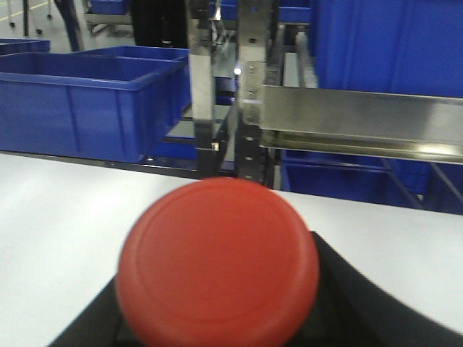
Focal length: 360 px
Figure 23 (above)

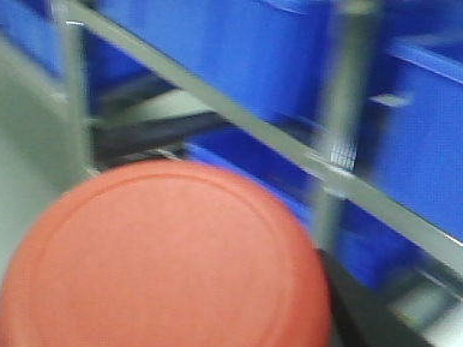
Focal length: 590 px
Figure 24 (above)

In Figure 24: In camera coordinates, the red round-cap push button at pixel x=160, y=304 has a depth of 78 millimeters.
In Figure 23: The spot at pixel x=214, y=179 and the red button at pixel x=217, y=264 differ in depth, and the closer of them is the red button at pixel x=217, y=264.
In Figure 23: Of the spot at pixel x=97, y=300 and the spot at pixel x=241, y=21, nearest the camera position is the spot at pixel x=97, y=300.
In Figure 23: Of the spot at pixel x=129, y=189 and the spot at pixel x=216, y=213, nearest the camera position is the spot at pixel x=216, y=213.
